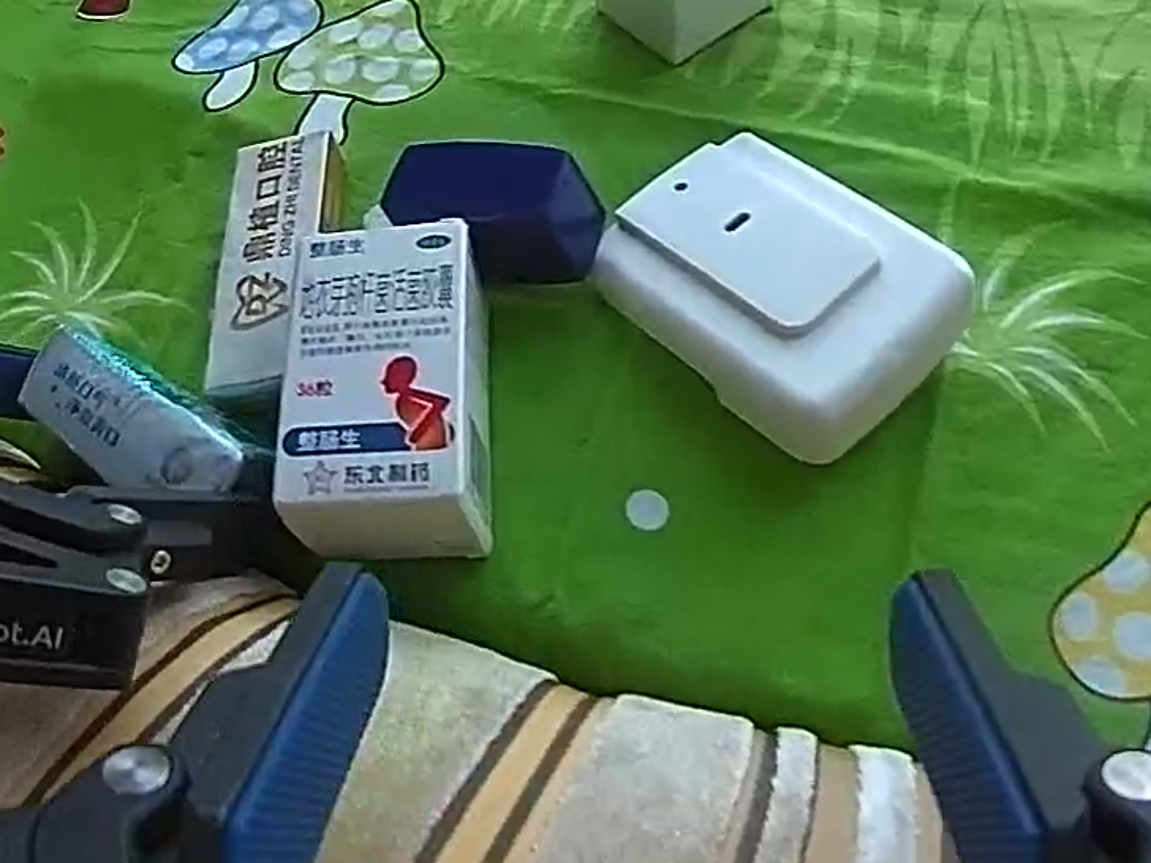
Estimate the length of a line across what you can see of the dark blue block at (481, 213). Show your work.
True size: about 5.4 cm
Edges: (384, 213), (604, 213)
Apparent size = 604 - 384 = 220 px
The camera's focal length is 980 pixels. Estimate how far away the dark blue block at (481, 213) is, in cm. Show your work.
Distance from the camera = focal length * true size / apparent size = 980 * 5.4 / 220 = 24.1 cm
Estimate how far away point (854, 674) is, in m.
0.200
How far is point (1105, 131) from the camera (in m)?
0.274
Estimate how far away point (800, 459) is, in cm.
22.5
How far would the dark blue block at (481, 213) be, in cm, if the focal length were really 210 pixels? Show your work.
Distance from the camera = focal length * true size / apparent size = 210 * 5.4 / 220 = 5.2 cm
